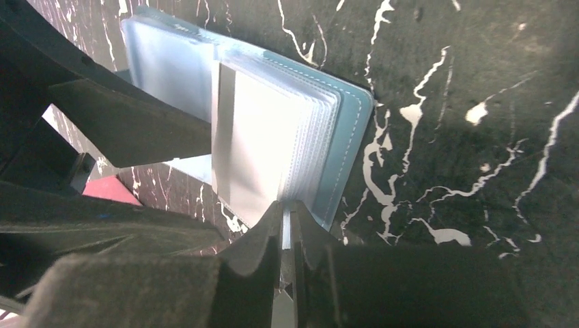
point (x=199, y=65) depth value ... 15.7 cm.
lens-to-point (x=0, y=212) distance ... 9.2 cm.
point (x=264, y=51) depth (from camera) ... 14.5 cm.
